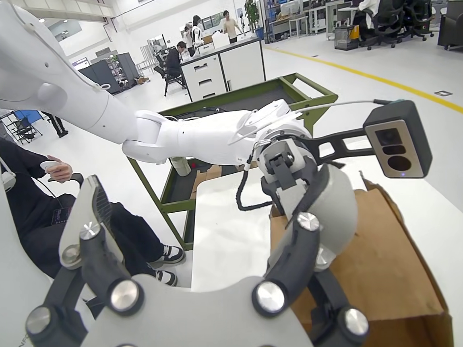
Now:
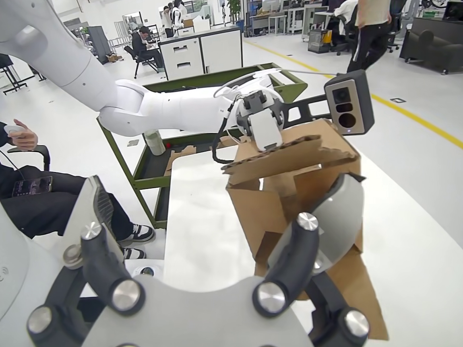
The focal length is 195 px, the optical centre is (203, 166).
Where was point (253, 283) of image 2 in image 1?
on the gripper
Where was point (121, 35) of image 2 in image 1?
[147, 58]
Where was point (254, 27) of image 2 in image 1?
[275, 32]
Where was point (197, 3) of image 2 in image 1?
[216, 17]
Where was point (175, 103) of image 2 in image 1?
[189, 136]
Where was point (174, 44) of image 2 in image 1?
[195, 63]
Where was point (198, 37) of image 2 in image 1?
[217, 54]
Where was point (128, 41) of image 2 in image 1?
[153, 63]
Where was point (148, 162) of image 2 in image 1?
[175, 183]
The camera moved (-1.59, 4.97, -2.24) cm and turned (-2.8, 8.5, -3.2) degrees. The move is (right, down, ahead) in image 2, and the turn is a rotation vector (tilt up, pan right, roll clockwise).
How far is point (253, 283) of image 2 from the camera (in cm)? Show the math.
In image 1: it moves with the camera, so can't triangulate
Estimated depth ≈ 6.1 cm
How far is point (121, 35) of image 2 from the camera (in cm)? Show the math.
In image 1: (147, 58)
Lens distortion: too large to triangulate
Estimated depth ≈ 521.5 cm
